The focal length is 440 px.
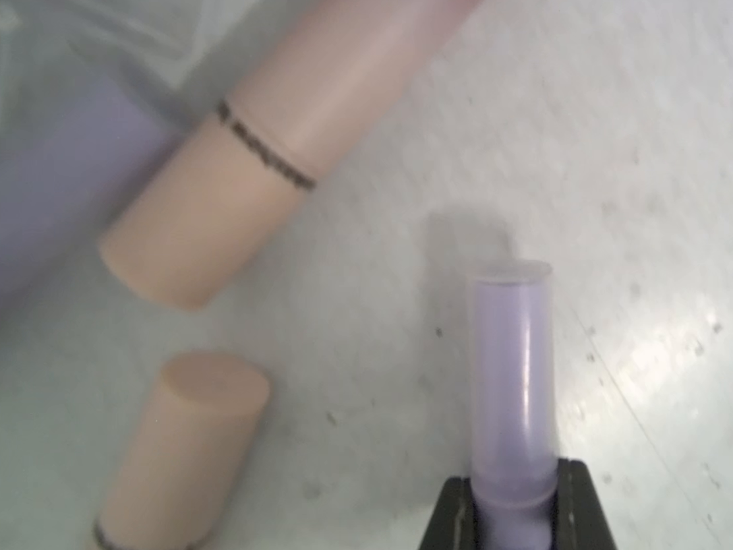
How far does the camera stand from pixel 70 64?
0.09 meters

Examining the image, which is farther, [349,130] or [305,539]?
[305,539]

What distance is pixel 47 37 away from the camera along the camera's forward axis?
85mm

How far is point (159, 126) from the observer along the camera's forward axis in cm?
8.4

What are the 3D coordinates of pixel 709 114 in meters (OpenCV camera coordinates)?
(0.068, -0.030, 0.073)

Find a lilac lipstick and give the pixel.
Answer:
(511,365)

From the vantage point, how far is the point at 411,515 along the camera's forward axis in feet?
0.33

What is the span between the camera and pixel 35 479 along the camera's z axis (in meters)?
0.10

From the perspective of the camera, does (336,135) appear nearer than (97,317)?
Yes

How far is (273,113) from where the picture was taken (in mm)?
73

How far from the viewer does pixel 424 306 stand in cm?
8.8

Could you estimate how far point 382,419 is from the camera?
9.4cm

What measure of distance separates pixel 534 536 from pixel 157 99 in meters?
0.09

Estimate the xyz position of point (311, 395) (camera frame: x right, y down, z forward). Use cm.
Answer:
(-0.9, 2.2, 9.5)

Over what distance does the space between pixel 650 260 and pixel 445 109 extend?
5.1 cm

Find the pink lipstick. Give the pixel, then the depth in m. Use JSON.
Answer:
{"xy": [325, 70], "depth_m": 0.071}

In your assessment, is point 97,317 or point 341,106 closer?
point 341,106

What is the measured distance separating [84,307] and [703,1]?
0.13 metres

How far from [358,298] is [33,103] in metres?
0.06
